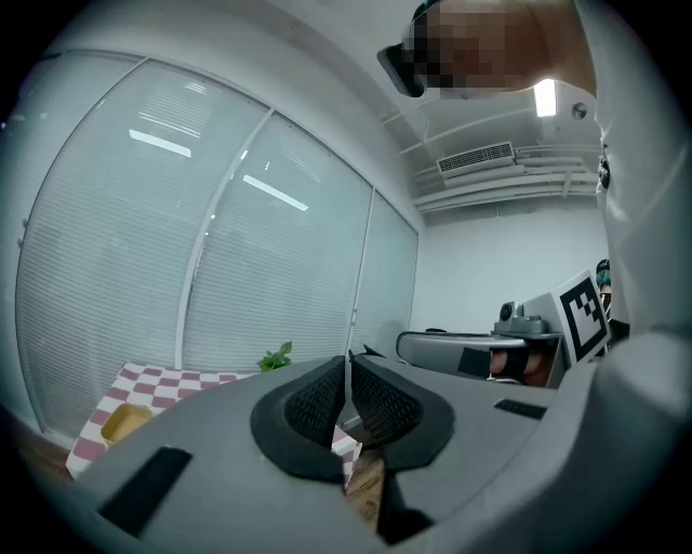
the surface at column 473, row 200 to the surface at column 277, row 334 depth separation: 0.82 metres
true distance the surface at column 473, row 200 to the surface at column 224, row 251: 2.58 metres
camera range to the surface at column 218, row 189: 0.64 metres
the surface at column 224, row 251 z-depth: 0.69 metres
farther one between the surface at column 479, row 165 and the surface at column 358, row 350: the surface at column 479, row 165
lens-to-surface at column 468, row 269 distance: 1.74 metres
